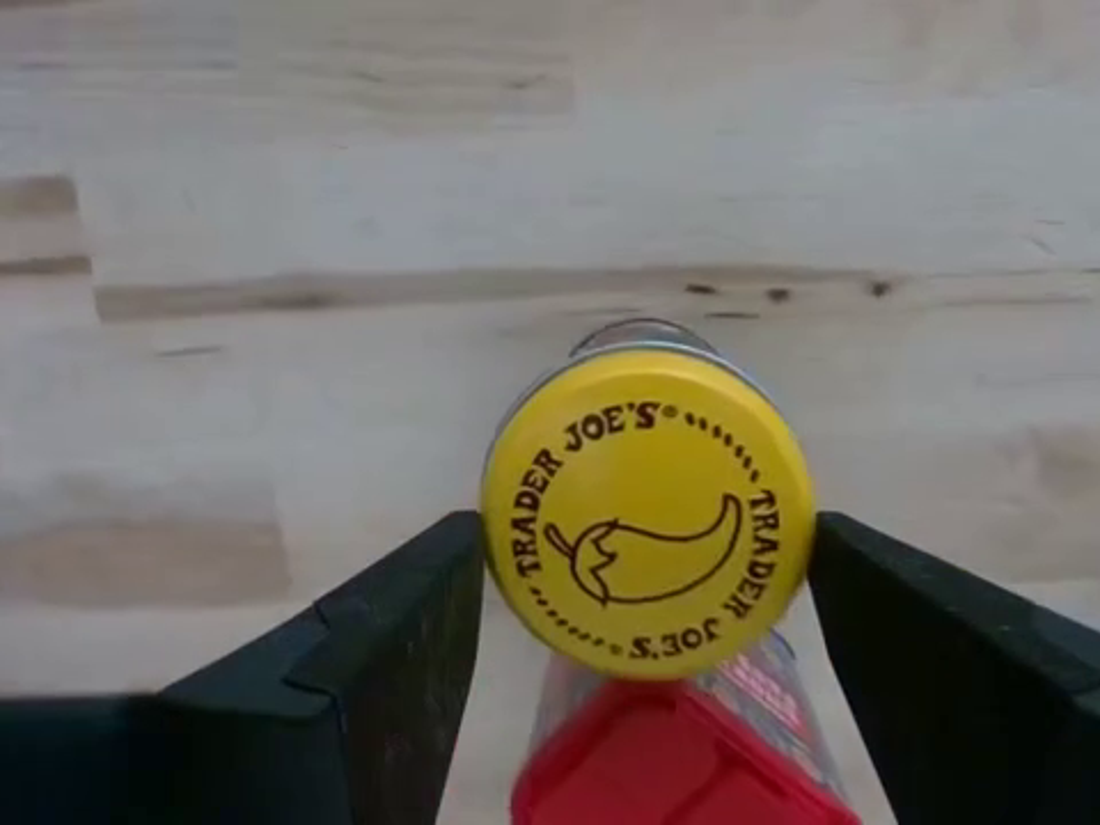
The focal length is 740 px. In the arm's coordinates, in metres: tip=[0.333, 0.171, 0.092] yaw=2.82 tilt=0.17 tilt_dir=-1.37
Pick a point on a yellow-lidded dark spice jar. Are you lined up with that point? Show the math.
Yellow-lidded dark spice jar: pixel (647, 535)
Where the gripper would land: (655, 543)
Error right in the image ≈ -0.002 m
Error up in the image ≈ 0.003 m
Image right, in the arm's axes = (cos(yaw), sin(yaw)) = (cos(2.82), sin(2.82)) = (-0.949, 0.316)
Image up, in the arm's axes = (-sin(yaw), cos(yaw)) = (-0.316, -0.949)
Move = error right × image right + error up × image up = -0.002 × (-0.949, 0.316) + 0.003 × (-0.316, -0.949) = (0.001, -0.003) m
Target = tip + move = (0.333, 0.171) + (0.001, -0.003) = (0.334, 0.168) m
Distance to move = √(0.001² + (-0.003)²) = 0.003 m
Lined up (within 0.02 m)? 0.003 < 0.02, so yes
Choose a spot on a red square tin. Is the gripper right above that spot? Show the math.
Red square tin: pixel (681, 768)
Where the gripper would land: (655, 543)
Error right in the image ≈ 0.006 m
Error up in the image ≈ -0.055 m
Image right, in the arm's axes = (cos(yaw), sin(yaw)) = (cos(2.82), sin(2.82)) = (-0.949, 0.316)
Image up, in the arm's axes = (-sin(yaw), cos(yaw)) = (-0.316, -0.949)
Move = error right × image right + error up × image up = 0.006 × (-0.949, 0.316) + (-0.055) × (-0.316, -0.949) = (0.012, 0.054) m
Target = tip + move = (0.333, 0.171) + (0.012, 0.054) = (0.345, 0.225) m
Distance to move = √(0.012² + 0.054²) = 0.055 m
Lined up (within 0.02 m)? 0.055 ≥ 0.02, so no
